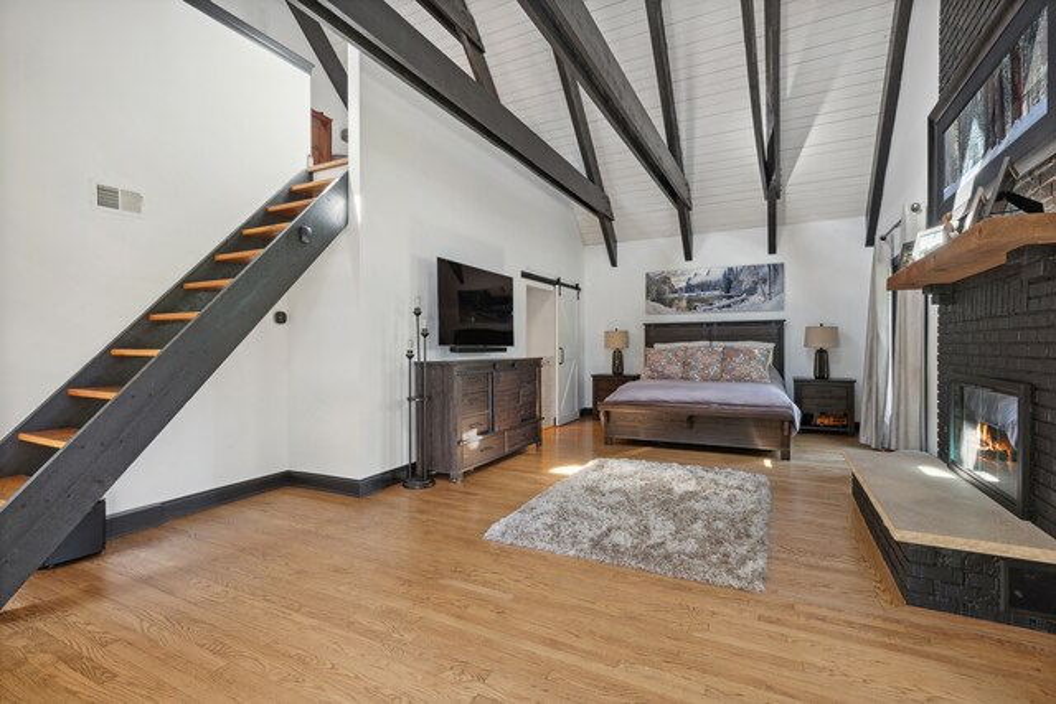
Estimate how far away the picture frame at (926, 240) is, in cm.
280.1
